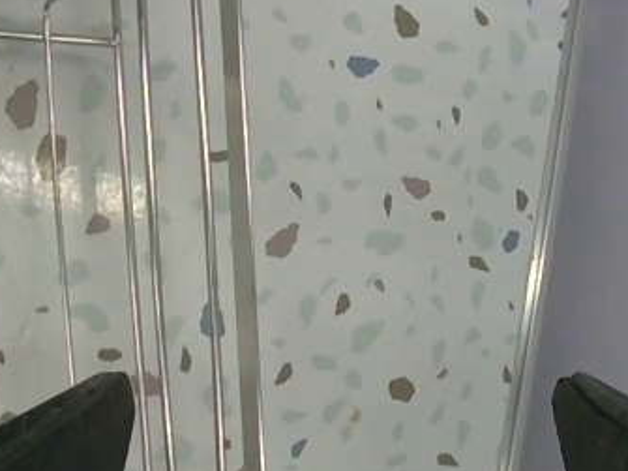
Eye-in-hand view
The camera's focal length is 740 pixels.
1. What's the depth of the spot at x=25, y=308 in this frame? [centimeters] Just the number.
31.4
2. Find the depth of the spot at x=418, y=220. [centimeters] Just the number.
42.0
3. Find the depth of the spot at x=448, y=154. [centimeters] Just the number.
42.9
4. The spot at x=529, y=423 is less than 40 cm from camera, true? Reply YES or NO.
NO.
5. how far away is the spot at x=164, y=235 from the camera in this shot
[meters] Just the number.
0.345
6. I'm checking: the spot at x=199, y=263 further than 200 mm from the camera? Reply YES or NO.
YES.
